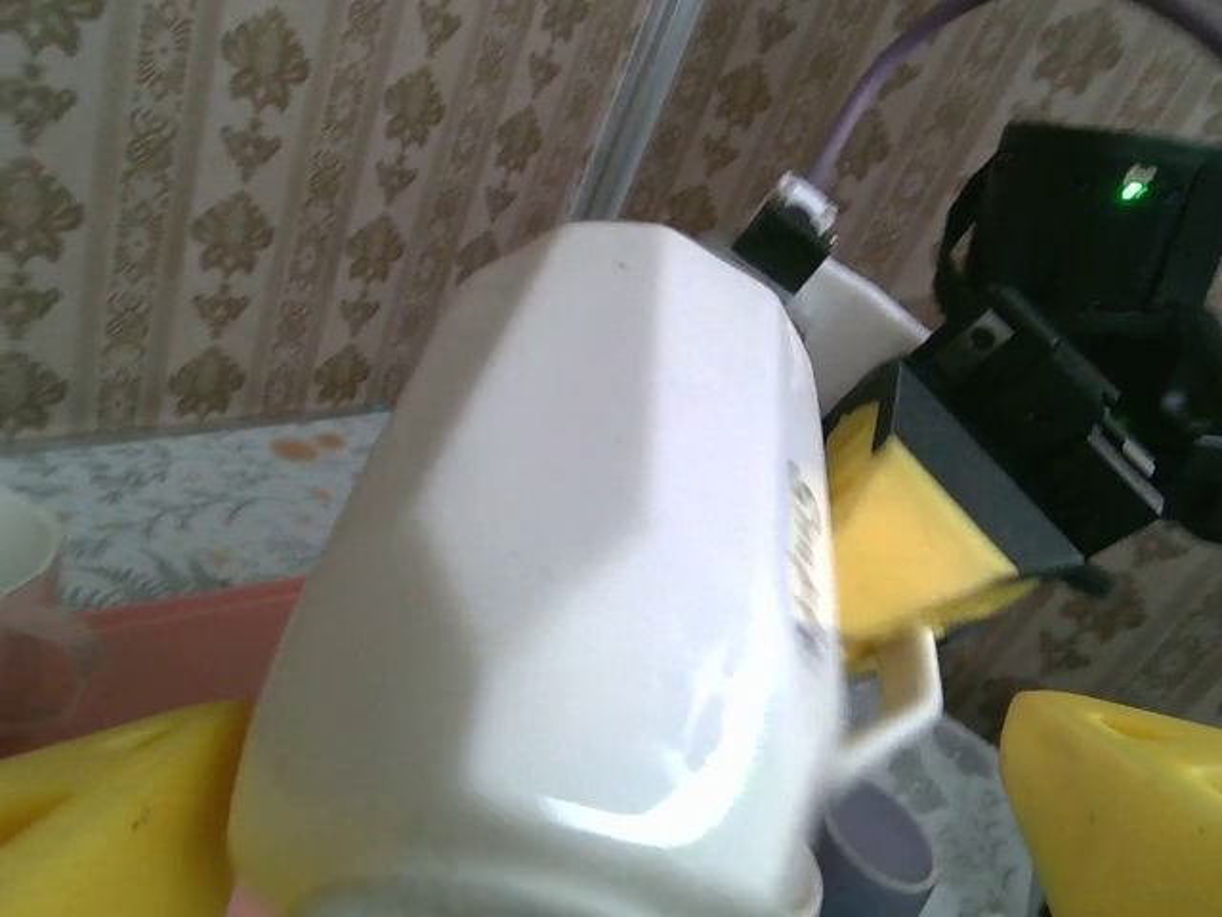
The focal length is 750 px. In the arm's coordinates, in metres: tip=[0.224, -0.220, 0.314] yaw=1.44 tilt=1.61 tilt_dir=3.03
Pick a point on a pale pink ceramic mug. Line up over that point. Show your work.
Pale pink ceramic mug: at (48, 648)
Where the gripper would land: (631, 731)
Error right in the picture ≈ -0.175 m
Error up in the picture ≈ 0.170 m
Picture right, in the arm's axes = (cos(yaw), sin(yaw)) = (cos(1.44), sin(1.44)) = (0.130, 0.991)
Picture up, in the arm's axes = (-sin(yaw), cos(yaw)) = (-0.991, 0.130)
Move = error right × picture right + error up × picture up = -0.175 × (0.130, 0.991) + 0.170 × (-0.991, 0.130) = (-0.191, -0.151) m
New position = tip + move = (0.224, -0.220) + (-0.191, -0.151) = (0.033, -0.371) m
Length of the move = √((-0.191)² + (-0.151)²) = 0.243 m
Already lined up (within 0.02 m)? 0.243 ≥ 0.02, so no
